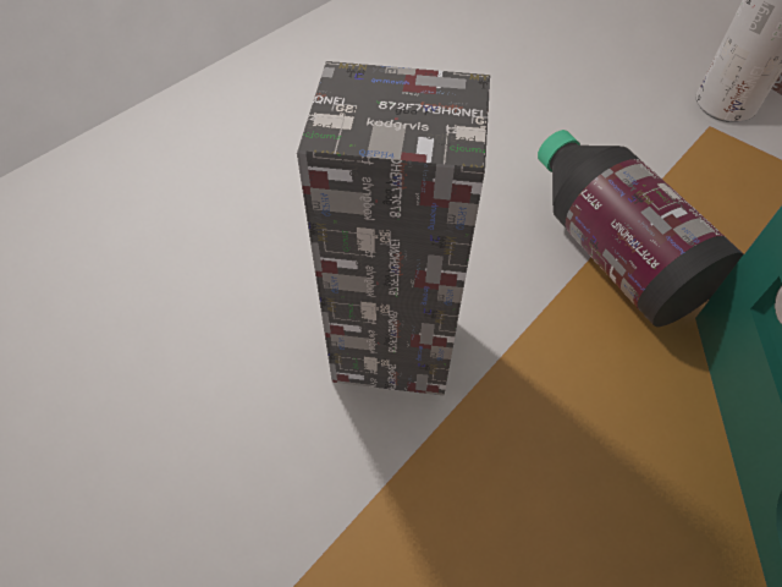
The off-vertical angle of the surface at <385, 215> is 0°.
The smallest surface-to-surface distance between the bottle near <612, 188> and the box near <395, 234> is 10 cm.
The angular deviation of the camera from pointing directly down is 35°.
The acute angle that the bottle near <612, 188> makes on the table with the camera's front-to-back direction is 28°.
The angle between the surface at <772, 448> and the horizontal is 90°.
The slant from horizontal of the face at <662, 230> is 24°.
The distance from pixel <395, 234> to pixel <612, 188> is 20 cm.
